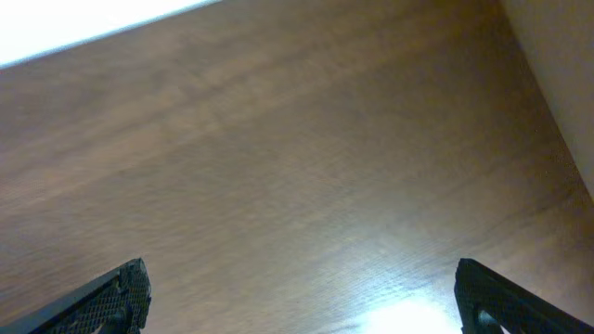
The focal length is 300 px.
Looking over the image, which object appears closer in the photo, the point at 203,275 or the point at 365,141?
the point at 203,275

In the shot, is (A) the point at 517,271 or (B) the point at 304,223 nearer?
(B) the point at 304,223

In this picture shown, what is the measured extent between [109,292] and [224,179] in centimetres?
26.6

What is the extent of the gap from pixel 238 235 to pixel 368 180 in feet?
0.540

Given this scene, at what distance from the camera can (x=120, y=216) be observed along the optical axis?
318 mm

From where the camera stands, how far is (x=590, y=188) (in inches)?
16.13

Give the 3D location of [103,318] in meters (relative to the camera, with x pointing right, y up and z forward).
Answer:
(-0.048, -0.038, 0.075)

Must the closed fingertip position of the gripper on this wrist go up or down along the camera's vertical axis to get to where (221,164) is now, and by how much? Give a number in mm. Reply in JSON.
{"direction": "up", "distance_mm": 36}

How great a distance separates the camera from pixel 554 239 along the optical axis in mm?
397

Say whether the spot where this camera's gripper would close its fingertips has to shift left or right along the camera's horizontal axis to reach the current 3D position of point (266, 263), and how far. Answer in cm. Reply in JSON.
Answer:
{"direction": "left", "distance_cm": 3.0}

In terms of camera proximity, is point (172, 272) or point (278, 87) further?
point (278, 87)

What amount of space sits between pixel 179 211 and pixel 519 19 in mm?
510

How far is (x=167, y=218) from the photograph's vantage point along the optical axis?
0.325 metres

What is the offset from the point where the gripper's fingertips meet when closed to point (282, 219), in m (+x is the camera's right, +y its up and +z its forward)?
(-0.013, -0.026, 0.250)

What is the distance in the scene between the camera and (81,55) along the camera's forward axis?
1.083ft

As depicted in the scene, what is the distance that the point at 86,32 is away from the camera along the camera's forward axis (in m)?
0.329

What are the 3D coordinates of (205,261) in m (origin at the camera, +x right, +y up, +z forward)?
(-0.096, -0.104, 0.327)

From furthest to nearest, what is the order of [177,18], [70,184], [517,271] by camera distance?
1. [517,271]
2. [177,18]
3. [70,184]

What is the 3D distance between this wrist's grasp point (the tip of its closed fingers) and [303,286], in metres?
0.266

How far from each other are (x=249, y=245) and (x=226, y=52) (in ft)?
0.738

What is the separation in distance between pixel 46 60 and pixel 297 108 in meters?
0.279

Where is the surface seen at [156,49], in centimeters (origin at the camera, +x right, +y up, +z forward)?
(-15.7, 13.3, 34.1)

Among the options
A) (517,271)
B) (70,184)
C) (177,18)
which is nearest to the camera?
(70,184)

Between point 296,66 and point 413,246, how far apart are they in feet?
0.857

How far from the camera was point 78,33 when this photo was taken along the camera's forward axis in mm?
326

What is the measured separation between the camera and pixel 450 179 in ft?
1.254

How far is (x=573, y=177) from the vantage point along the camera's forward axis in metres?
0.412
